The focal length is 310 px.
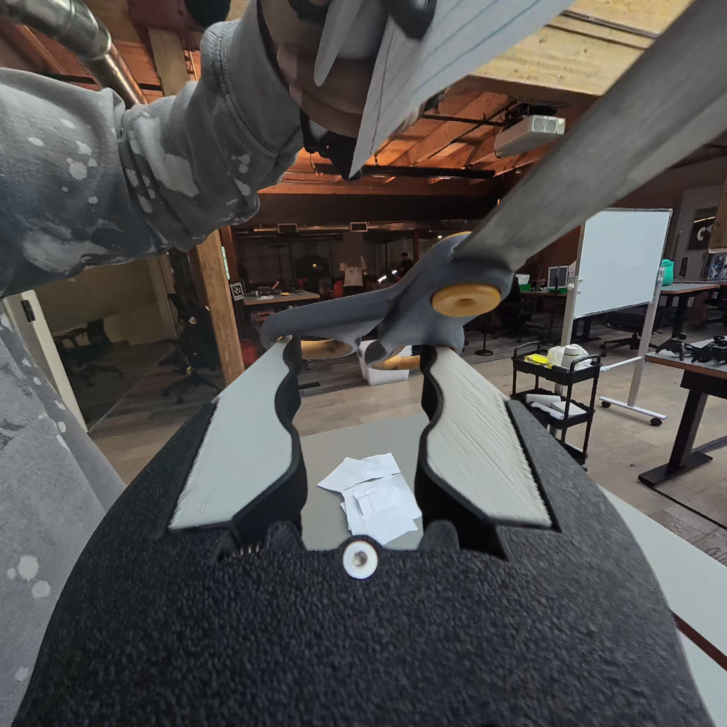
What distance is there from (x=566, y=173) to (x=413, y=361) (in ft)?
0.303

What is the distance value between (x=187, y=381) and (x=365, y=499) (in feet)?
11.570

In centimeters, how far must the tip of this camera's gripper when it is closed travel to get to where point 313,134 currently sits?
14.5

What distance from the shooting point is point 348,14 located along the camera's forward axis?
104 mm

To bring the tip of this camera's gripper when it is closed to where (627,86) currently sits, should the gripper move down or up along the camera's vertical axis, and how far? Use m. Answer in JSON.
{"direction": "up", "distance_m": 0.034}

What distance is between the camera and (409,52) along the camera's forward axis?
0.266ft

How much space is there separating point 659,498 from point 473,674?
2.312 metres

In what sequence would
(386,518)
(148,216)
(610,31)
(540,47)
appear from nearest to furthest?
1. (148,216)
2. (386,518)
3. (540,47)
4. (610,31)

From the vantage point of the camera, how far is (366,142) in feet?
0.334

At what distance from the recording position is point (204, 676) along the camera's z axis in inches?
1.57

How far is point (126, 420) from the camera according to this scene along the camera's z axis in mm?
2970

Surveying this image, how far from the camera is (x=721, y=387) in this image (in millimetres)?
1336

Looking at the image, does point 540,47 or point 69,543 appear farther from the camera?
point 540,47

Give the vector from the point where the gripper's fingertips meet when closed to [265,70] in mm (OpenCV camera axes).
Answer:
(-64, -175, 44)

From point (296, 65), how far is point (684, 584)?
81.3cm

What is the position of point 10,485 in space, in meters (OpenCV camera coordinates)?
(-0.166, 0.057, 0.144)

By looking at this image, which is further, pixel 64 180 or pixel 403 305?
pixel 64 180

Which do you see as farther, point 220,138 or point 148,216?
point 148,216

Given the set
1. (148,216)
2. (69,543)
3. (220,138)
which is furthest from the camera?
(148,216)

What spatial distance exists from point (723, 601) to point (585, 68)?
15.537 ft

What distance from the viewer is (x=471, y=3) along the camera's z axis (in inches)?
2.73

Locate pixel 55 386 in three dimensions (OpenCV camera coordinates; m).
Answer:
(-2.342, 0.174, 2.322)

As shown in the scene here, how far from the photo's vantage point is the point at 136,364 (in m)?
3.944

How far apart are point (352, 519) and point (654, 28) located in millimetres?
5760

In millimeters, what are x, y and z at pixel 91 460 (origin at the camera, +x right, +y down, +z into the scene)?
(-199, 71, 223)

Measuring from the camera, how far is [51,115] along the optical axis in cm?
23.3

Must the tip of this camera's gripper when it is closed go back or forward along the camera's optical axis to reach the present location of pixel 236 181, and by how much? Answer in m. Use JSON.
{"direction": "forward", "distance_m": 0.109}
